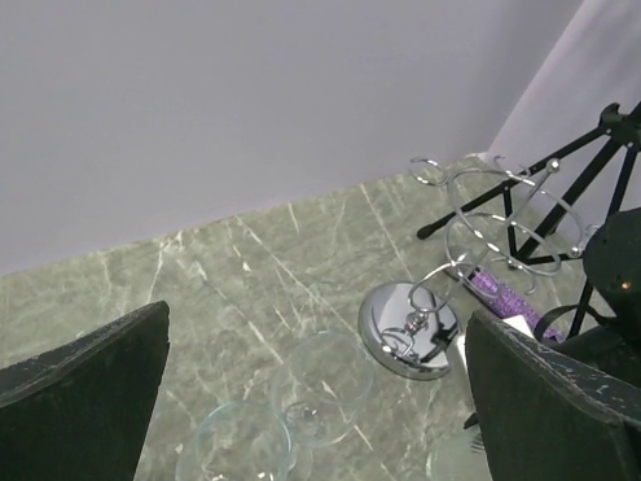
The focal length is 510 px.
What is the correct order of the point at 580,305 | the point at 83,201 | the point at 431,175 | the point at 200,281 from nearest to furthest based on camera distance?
the point at 83,201
the point at 200,281
the point at 580,305
the point at 431,175

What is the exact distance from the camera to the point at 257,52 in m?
0.573

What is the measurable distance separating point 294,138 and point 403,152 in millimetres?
262

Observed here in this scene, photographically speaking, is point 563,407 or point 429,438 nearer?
point 563,407

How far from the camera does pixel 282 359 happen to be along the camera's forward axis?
0.599 meters

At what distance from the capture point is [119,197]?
602 mm

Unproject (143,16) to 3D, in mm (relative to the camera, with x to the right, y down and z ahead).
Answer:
(-163, -206, 475)

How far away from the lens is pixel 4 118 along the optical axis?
18.39 inches

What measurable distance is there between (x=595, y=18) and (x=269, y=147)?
61.1 cm

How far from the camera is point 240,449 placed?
0.513 m

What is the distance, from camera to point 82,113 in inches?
19.90

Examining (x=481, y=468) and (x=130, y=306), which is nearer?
(x=481, y=468)

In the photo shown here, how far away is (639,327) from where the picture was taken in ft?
0.880

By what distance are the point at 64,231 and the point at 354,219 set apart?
41.1 centimetres

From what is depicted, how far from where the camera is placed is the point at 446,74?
80.4 cm

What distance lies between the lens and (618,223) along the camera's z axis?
0.273 metres

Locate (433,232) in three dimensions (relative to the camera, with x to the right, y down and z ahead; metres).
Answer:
(0.181, -0.012, 0.812)

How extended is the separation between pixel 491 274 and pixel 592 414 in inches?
28.34

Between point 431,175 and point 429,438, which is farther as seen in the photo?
point 431,175

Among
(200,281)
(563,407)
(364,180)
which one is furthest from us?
(364,180)

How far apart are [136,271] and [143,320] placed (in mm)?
526

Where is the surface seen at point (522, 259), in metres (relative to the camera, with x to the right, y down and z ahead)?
(0.325, 0.031, 0.804)

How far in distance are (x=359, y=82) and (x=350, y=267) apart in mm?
258
